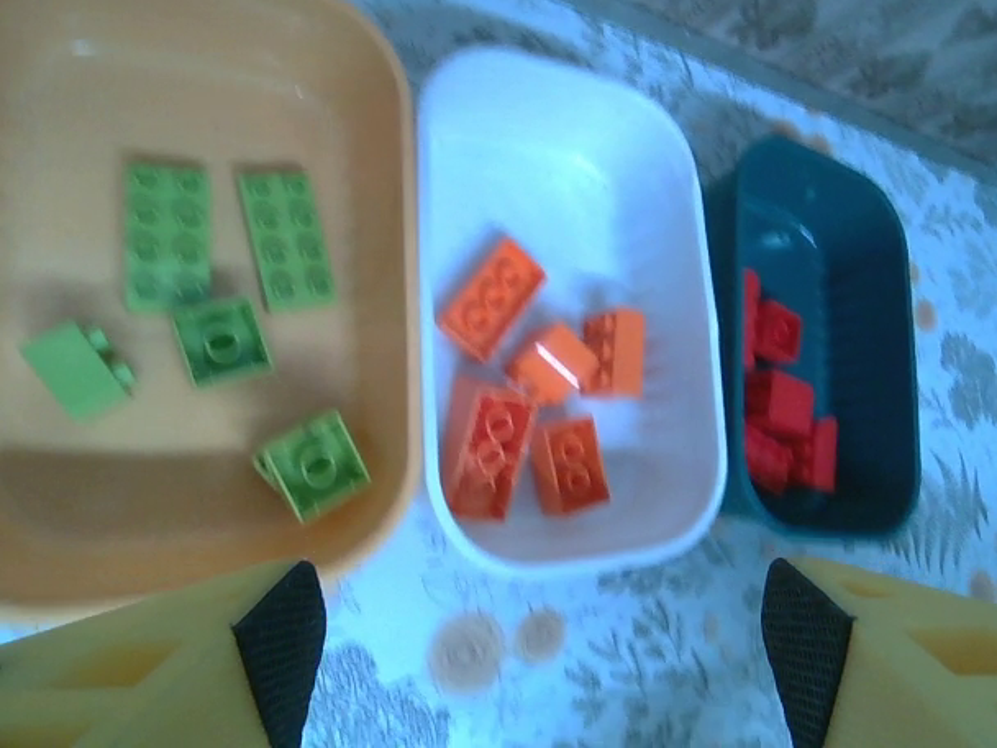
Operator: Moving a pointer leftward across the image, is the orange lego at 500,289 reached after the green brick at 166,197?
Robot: No.
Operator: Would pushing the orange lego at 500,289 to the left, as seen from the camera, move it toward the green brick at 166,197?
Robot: Yes.
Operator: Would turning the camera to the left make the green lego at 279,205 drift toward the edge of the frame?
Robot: No.
